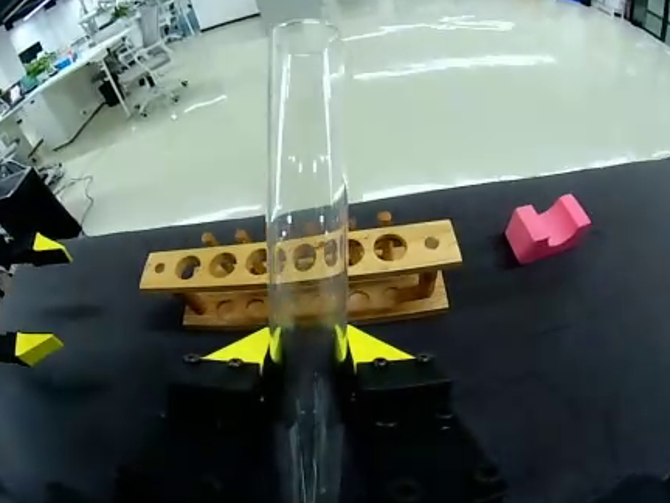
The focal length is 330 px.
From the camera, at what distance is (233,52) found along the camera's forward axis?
9.820ft

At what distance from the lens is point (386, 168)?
159.7 centimetres

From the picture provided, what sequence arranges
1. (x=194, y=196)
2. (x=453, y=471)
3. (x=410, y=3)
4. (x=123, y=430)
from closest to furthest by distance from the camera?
(x=453, y=471) < (x=123, y=430) < (x=194, y=196) < (x=410, y=3)

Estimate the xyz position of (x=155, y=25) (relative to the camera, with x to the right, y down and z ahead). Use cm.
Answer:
(-164.3, -202.8, 214.0)

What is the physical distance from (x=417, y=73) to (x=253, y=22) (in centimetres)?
297.9

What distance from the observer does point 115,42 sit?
2207 millimetres

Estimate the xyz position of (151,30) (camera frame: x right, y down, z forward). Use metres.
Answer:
(-1.692, -1.990, 2.151)

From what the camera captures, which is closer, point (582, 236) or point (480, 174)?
point (582, 236)

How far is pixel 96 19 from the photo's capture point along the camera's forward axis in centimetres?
261.4

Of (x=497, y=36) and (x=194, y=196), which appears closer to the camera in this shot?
(x=194, y=196)

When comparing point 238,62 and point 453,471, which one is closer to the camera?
point 453,471

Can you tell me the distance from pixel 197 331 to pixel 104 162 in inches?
101.43

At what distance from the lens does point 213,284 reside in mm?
219

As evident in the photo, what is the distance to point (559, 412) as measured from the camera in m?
0.196

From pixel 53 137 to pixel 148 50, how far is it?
5.051ft

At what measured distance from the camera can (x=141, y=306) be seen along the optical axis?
0.313 meters

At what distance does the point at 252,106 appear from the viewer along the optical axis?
2.150m

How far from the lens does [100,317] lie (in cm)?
30.9

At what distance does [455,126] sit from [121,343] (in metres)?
1.902

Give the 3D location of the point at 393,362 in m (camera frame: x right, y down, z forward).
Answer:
(0.016, 0.031, 0.087)

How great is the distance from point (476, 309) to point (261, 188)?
1491 mm

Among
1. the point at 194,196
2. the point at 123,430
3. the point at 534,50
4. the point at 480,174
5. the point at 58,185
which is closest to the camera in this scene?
the point at 123,430

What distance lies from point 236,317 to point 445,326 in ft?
0.596
